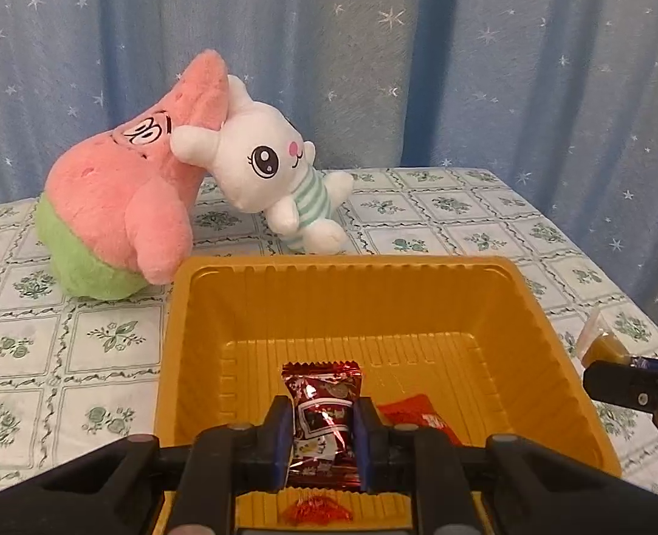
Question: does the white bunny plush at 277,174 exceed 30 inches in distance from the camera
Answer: No.

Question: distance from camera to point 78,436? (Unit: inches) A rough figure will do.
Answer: Depth: 11 inches.

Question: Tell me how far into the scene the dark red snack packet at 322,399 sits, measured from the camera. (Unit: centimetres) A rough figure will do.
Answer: The depth is 14 centimetres.

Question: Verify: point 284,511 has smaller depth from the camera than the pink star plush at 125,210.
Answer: Yes.

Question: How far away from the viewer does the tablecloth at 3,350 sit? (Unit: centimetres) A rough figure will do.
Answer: I'd estimate 31 centimetres.

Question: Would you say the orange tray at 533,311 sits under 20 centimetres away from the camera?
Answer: No.

